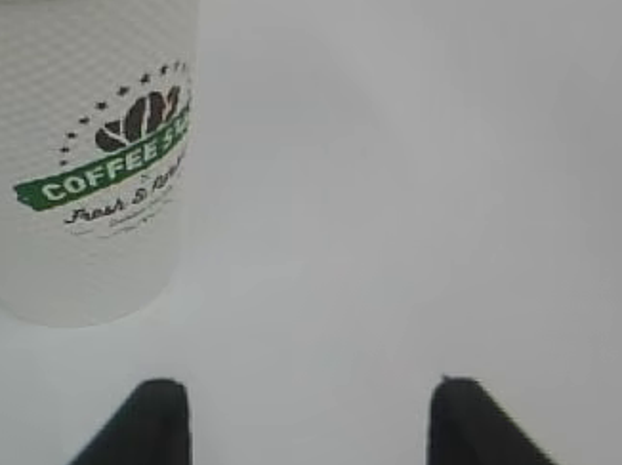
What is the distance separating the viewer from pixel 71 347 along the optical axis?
0.859 feet

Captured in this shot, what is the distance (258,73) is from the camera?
36.1cm

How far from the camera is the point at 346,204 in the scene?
30.6 centimetres

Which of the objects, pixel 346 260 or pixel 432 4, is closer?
pixel 346 260

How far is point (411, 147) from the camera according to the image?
1.076ft

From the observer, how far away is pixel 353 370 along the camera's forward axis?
0.258 meters

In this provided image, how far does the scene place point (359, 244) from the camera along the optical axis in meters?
0.293

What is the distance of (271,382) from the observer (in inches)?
10.04

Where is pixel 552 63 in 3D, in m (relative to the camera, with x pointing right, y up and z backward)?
(0.094, 0.066, -0.365)

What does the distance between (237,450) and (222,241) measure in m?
0.076

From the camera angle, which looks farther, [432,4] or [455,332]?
[432,4]

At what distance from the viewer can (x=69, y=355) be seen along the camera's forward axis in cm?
26.0

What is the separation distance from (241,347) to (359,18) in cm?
18.2

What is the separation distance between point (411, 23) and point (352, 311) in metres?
0.161

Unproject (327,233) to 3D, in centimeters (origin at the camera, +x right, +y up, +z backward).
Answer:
(0.5, 0.0, -29.7)

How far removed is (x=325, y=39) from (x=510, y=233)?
128 mm
